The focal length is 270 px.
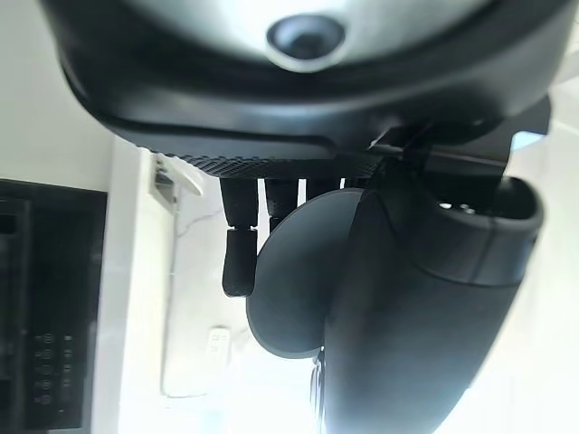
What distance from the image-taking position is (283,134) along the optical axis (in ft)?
0.198

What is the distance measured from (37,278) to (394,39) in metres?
0.555

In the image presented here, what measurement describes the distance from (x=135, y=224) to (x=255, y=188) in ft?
1.214

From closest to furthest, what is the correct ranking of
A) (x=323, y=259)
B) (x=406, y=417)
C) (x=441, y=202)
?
(x=441, y=202) < (x=406, y=417) < (x=323, y=259)

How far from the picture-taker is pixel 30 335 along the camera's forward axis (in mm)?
400

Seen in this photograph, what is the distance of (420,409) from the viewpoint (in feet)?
0.251

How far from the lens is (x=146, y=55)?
1.85 inches

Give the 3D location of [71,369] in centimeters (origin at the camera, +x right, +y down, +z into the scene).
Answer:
(-35.0, 21.4, 41.5)

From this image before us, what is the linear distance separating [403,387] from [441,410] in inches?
0.58

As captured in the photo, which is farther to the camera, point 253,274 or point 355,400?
point 253,274

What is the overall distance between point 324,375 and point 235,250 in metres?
0.074

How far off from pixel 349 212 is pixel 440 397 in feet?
0.226

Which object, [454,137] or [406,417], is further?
[406,417]

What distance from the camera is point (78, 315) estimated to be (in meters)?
0.419

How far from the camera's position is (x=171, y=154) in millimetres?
71

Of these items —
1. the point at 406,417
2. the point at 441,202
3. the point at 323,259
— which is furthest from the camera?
the point at 323,259

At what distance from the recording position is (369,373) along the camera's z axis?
75mm

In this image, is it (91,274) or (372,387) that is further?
(91,274)

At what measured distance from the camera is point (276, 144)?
0.064 m

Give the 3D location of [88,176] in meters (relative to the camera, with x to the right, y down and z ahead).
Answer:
(-0.334, -0.080, 0.428)

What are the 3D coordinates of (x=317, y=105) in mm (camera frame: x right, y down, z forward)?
(3, -24, 53)

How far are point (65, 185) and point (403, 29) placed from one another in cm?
53.5

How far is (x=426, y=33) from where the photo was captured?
0.043m
